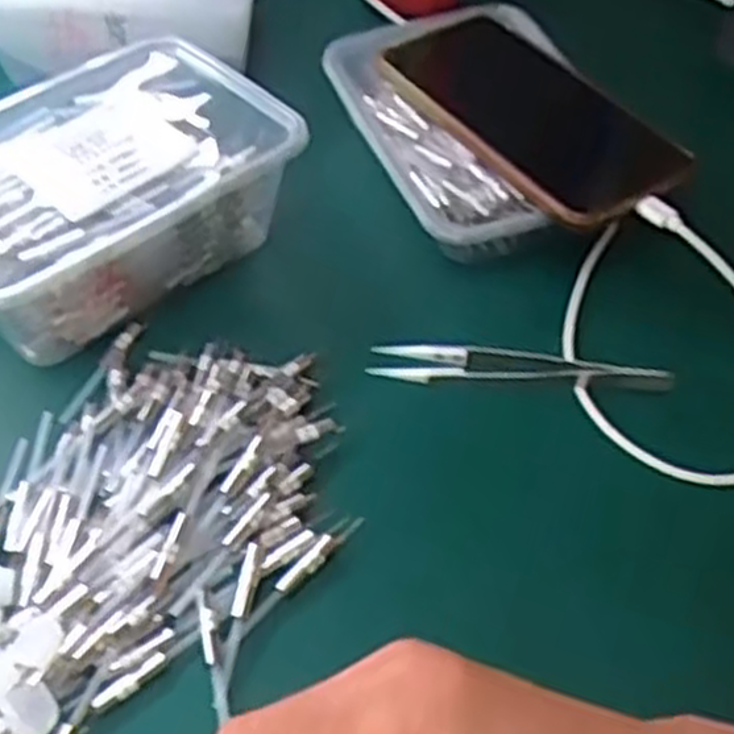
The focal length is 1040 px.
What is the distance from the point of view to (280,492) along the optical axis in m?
0.406

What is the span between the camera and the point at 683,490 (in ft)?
1.365

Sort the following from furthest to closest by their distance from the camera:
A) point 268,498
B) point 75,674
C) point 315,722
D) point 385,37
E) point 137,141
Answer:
point 385,37 > point 137,141 > point 268,498 > point 75,674 > point 315,722

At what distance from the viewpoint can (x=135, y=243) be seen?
0.436 m

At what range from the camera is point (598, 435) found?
1.411 ft

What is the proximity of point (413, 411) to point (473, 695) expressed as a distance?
21.3 centimetres

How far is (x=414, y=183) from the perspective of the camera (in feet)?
1.646

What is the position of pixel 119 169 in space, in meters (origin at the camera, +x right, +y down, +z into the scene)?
(-0.109, -0.087, 0.458)

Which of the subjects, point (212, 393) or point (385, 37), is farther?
point (385, 37)

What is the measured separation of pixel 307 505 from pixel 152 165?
6.68 inches

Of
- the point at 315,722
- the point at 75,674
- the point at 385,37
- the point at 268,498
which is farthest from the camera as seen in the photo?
the point at 385,37

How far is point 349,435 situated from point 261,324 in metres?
0.096

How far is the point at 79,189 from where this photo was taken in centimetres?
45.0

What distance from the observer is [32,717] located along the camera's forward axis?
334mm

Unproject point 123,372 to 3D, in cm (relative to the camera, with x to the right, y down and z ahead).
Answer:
(-10.5, 0.2, 44.3)

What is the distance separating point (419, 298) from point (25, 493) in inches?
8.41

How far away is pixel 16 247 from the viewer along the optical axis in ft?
1.433

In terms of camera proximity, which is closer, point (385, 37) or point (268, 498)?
point (268, 498)

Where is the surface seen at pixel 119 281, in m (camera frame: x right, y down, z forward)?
(-0.107, -0.037, 0.449)

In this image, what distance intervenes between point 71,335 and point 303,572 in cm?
16.3

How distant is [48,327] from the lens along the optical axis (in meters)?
0.454

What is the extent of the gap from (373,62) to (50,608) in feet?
1.101

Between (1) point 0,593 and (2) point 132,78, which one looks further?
(2) point 132,78
